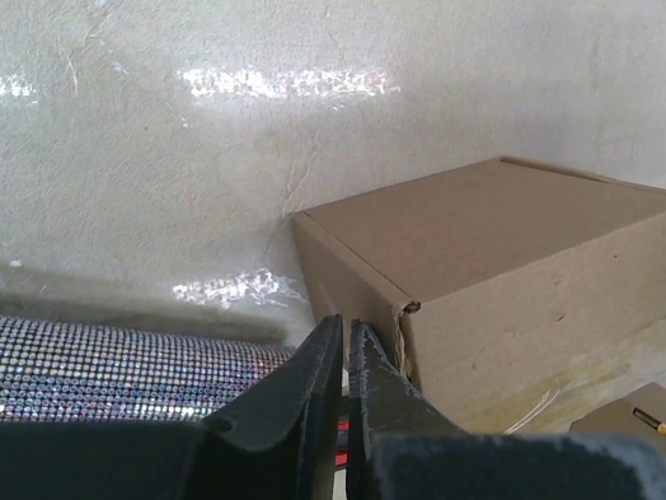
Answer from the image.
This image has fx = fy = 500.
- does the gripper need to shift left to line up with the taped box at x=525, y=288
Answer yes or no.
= No.
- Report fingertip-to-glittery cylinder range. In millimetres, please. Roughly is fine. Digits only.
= 102
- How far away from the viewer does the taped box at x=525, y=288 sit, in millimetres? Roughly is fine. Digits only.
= 137
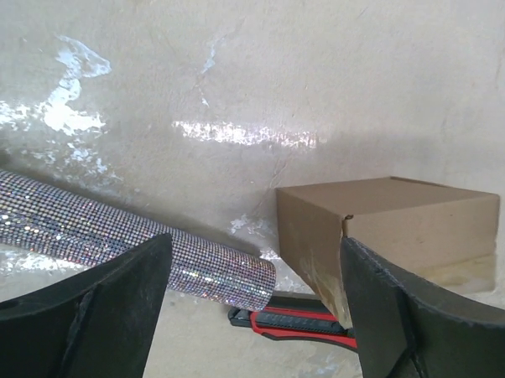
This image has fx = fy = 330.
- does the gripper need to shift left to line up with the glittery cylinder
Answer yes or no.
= Yes.
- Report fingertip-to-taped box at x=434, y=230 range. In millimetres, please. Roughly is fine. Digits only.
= 108
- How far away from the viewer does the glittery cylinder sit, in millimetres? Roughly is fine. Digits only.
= 179
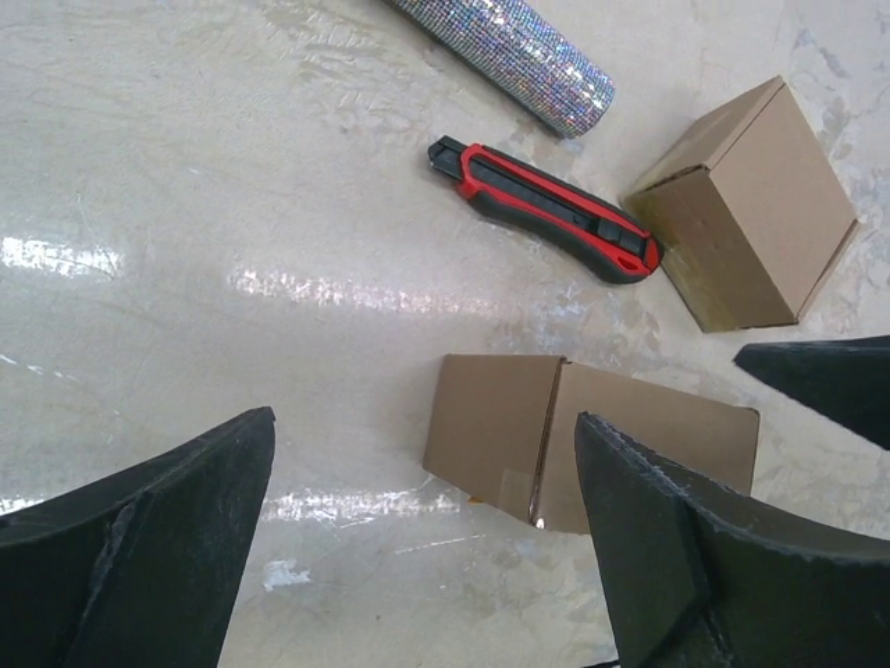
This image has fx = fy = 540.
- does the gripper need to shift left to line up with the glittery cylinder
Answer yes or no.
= No.
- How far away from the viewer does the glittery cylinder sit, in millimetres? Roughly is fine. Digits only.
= 271
